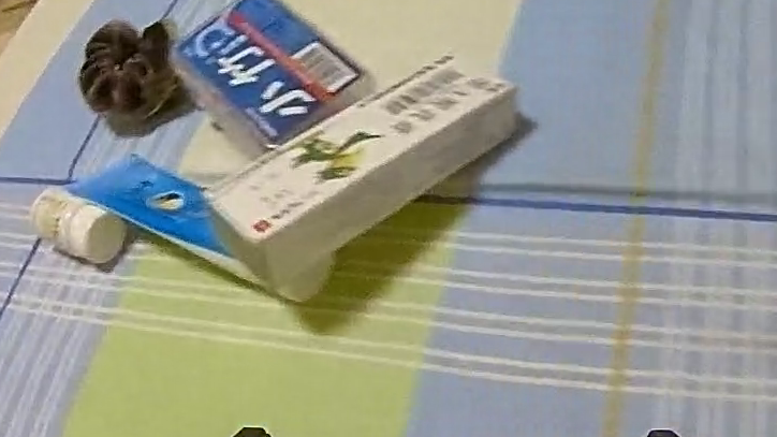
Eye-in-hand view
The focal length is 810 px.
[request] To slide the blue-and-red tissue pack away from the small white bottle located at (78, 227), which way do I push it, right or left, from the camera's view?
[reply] right
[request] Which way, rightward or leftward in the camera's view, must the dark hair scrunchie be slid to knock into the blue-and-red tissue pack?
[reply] rightward
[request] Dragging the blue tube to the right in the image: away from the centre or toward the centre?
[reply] toward the centre
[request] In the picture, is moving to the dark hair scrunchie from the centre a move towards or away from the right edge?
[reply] away from
